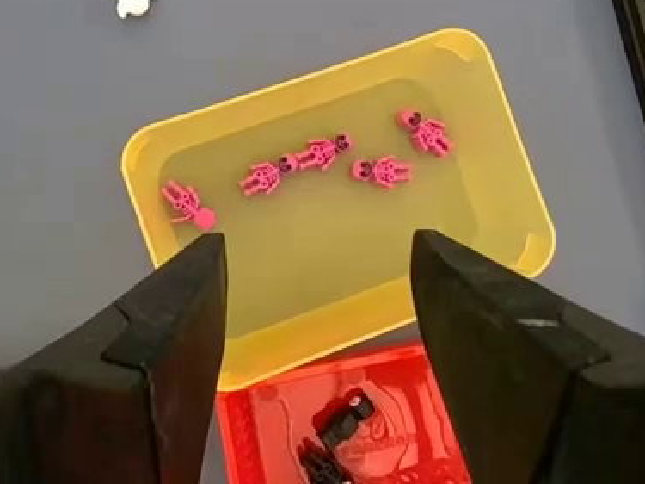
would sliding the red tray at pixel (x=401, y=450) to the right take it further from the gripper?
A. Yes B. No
A
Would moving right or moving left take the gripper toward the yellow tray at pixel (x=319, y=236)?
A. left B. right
B
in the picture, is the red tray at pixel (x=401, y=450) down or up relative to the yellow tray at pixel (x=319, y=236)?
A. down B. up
A
